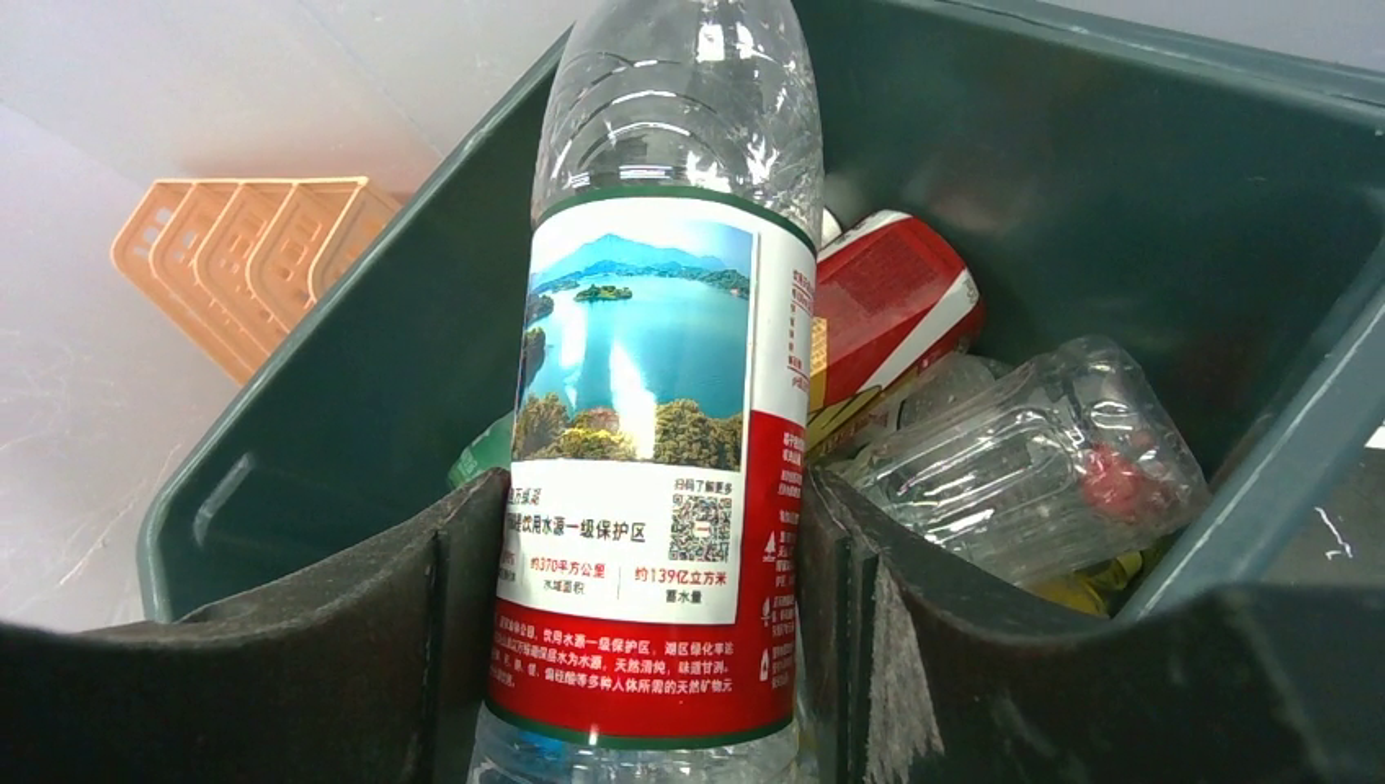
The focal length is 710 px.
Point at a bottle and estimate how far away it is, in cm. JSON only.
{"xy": [642, 652], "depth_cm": 10.9}
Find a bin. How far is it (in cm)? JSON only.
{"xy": [1142, 167], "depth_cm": 18.5}
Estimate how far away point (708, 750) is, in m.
0.110
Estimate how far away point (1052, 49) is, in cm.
18.0
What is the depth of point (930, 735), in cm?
7.1
